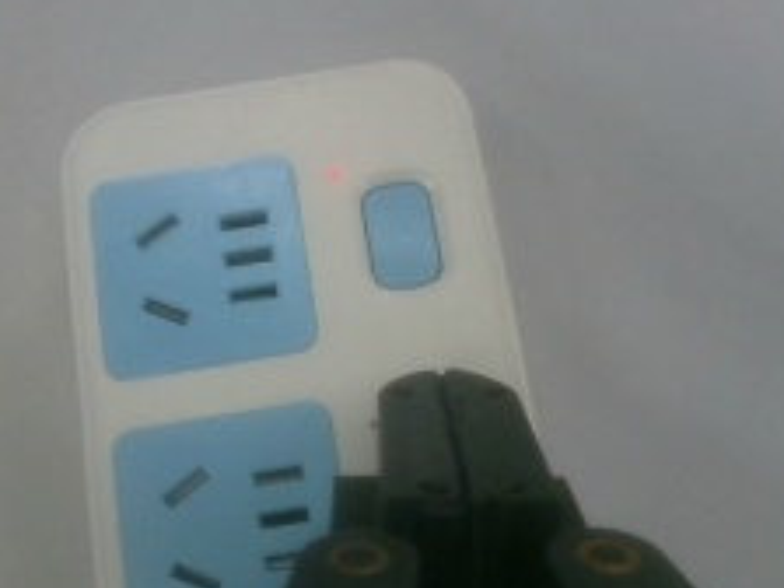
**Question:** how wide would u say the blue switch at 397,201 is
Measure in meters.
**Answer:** 0.012 m.

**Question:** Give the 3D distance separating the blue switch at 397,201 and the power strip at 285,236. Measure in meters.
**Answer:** 0.019 m.

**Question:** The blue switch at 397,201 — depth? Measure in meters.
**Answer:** 0.126 m.

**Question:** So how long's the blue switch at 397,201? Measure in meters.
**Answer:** 0.018 m.

